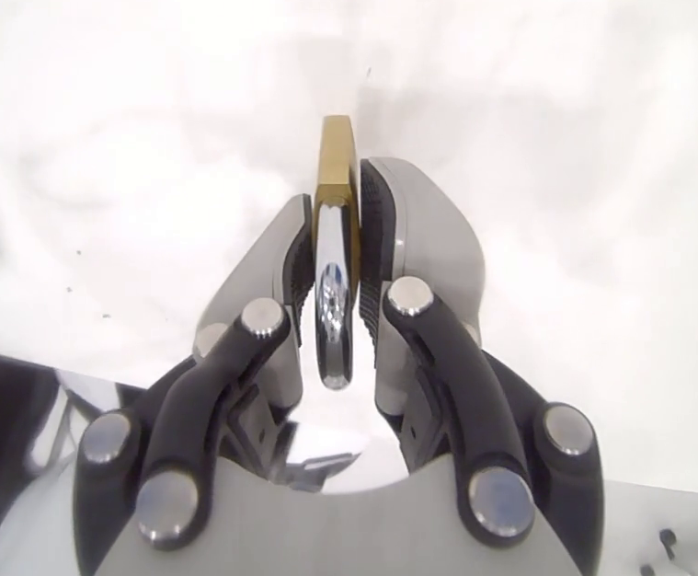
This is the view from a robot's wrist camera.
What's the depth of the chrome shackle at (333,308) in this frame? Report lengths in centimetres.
10.3 cm or so.
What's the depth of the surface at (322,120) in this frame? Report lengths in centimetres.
13.4 cm or so.
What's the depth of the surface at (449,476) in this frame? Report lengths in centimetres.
6.8 cm or so.
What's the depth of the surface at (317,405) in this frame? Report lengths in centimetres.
25.7 cm or so.
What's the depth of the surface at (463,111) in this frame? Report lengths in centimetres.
12.7 cm or so.
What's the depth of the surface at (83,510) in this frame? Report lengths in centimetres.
7.1 cm or so.
